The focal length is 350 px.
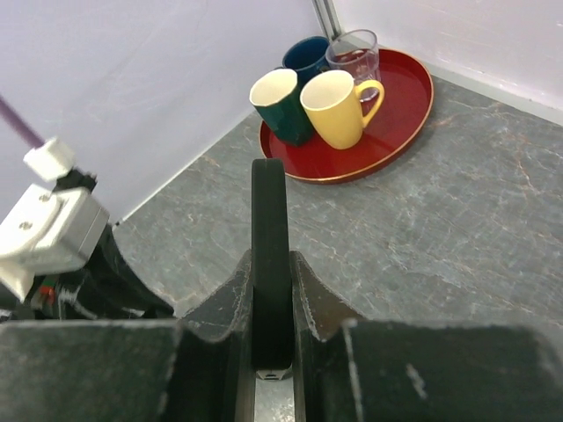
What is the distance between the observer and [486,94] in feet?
1.669

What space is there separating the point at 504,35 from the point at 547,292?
0.338 metres

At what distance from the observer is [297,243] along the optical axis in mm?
510

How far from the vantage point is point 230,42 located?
2.292 feet

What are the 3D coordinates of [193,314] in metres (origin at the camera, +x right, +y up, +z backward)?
(-0.021, -0.025, -0.084)

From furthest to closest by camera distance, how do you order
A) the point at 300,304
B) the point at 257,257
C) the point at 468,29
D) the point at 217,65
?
the point at 217,65 → the point at 468,29 → the point at 257,257 → the point at 300,304

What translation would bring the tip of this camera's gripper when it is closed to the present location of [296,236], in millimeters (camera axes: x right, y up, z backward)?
(26, -17, -368)

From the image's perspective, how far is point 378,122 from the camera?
22.12 inches

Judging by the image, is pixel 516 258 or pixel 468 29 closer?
pixel 516 258

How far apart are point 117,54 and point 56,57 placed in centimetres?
9.5

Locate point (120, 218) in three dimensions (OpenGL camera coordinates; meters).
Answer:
(-0.375, -0.015, -0.802)

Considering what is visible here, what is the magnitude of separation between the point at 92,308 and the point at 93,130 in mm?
532

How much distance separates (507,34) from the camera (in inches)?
17.84

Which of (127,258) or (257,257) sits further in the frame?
(127,258)

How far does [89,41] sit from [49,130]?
0.178 meters

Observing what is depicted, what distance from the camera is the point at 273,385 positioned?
41.6cm

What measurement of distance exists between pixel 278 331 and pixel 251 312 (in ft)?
0.060

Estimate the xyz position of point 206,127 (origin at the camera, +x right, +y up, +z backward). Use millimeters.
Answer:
(-167, 193, -779)

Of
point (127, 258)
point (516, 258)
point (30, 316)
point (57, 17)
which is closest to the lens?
point (30, 316)

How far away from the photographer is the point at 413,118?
536 millimetres

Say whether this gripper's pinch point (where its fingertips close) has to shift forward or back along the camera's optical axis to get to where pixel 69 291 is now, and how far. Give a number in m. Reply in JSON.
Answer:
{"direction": "forward", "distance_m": 0.071}

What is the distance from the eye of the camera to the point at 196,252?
1.916ft

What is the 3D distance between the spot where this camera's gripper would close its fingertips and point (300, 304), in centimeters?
5.9

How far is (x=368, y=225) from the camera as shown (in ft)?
1.564

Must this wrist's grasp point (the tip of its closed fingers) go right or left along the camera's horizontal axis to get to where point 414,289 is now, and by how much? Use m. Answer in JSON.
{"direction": "right", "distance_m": 0.162}

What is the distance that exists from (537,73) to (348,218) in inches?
12.38

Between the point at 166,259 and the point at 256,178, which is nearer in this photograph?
the point at 256,178
